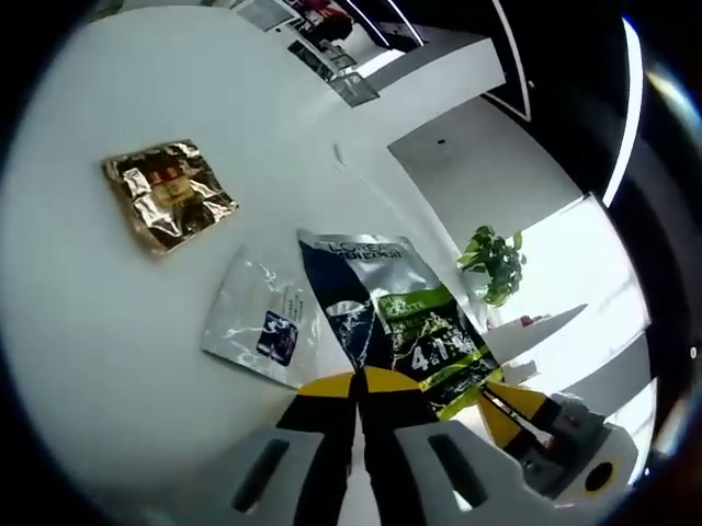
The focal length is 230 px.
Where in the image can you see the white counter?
(99,329)

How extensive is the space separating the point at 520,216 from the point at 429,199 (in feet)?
3.903

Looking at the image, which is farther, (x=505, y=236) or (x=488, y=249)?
(x=505, y=236)

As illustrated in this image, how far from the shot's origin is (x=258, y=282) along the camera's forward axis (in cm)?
11.2

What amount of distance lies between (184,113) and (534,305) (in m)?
2.669

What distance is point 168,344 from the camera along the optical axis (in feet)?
0.201

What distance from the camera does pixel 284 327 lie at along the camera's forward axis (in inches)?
4.44

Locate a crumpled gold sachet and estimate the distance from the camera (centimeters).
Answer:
[167, 194], 8.0 centimeters

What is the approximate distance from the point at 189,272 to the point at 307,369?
76 mm

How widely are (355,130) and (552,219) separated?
258.5 cm

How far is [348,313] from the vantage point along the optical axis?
0.453 ft

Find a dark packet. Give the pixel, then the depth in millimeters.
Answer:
[389,329], 139 millimeters

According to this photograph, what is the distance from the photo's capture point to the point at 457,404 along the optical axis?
0.390 feet

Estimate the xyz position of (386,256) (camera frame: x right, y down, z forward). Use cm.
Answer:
(2.5, -0.5, 18.2)

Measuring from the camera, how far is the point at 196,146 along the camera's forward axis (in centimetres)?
10.7

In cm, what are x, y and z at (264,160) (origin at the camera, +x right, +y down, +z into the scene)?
(-7.2, -8.2, 16.2)

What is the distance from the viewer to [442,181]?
2749 millimetres

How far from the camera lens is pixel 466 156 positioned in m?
2.623

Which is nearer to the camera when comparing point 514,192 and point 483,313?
point 483,313

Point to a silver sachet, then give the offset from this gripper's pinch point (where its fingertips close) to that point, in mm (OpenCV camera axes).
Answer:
[261,320], offset (-43, -23, -21)
